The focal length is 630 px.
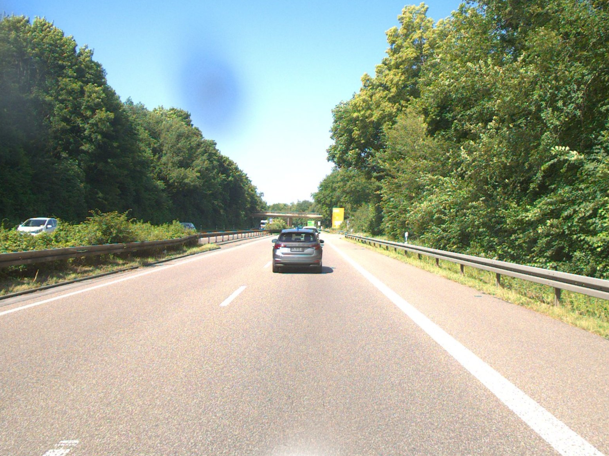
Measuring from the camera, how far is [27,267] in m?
15.9

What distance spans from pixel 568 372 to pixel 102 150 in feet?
229

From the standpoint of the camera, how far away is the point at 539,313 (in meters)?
11.3

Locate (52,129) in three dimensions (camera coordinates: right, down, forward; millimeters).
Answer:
(-25338, -9489, 64644)

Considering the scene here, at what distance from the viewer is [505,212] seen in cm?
1916

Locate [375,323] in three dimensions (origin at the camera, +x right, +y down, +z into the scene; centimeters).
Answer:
(114, 146, 1011)

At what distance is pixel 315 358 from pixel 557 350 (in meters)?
3.10

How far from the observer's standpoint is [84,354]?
771 cm

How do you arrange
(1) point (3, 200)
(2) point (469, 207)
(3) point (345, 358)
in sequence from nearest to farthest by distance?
(3) point (345, 358)
(2) point (469, 207)
(1) point (3, 200)

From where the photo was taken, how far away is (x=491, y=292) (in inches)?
591

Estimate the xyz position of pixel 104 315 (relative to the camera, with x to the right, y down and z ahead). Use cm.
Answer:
(-344, 144, 1103)

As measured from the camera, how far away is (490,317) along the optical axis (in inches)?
425

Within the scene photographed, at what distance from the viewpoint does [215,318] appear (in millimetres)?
10655

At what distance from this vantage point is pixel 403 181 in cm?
3591

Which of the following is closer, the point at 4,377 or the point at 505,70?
the point at 4,377

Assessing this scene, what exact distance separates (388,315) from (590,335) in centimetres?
339

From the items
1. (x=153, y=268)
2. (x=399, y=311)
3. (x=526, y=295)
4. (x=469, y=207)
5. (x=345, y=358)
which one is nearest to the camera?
(x=345, y=358)

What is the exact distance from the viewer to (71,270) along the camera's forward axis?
18.8m

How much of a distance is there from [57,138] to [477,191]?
53.2 m

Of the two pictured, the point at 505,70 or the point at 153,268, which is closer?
the point at 505,70

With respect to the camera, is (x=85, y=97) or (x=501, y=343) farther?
(x=85, y=97)

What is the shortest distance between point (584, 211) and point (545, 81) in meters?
3.44

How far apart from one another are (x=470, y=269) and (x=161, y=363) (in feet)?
49.7
